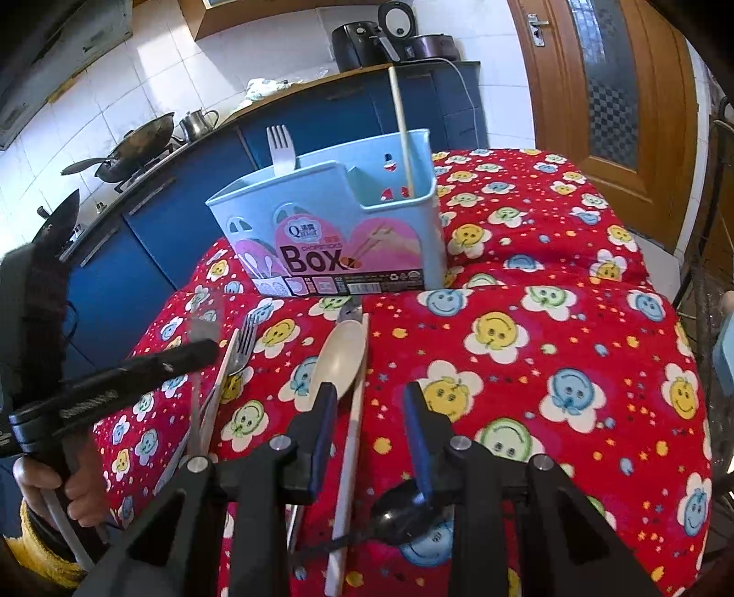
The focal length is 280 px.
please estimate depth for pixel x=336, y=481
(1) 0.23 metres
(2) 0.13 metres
(2) 0.13 metres
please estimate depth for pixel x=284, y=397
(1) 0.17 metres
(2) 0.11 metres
(1) 0.17 metres
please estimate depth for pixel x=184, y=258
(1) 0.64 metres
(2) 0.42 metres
(1) 0.64 metres
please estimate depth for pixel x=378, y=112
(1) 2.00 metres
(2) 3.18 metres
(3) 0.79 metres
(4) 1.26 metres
(3) 0.79 metres
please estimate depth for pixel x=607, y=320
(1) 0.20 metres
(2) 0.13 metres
(2) 0.13 metres
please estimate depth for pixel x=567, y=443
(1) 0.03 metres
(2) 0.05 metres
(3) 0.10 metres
(3) 0.10 metres
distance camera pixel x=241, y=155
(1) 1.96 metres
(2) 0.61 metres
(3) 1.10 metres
(2) 0.61 metres
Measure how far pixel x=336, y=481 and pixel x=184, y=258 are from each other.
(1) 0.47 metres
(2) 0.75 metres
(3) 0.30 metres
(2) 0.75 metres
